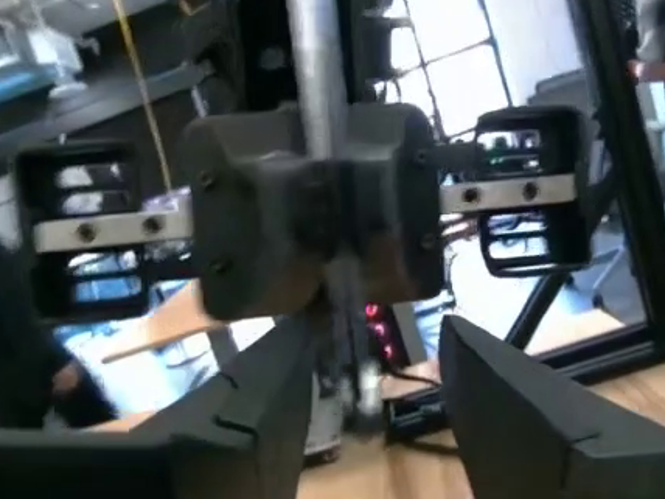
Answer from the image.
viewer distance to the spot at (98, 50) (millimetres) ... 4359
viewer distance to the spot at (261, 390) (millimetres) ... 69
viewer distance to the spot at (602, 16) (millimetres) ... 487
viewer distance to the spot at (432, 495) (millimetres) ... 490
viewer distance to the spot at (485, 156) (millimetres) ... 171
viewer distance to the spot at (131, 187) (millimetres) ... 167
